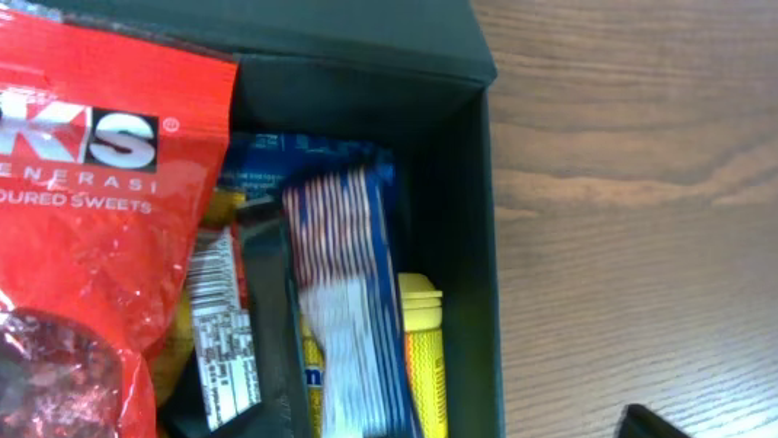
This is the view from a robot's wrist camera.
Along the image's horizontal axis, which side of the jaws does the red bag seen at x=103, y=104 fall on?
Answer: left
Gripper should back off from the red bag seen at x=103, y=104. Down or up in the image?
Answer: down
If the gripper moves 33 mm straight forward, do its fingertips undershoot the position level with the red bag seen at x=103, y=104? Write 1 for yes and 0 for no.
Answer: 1
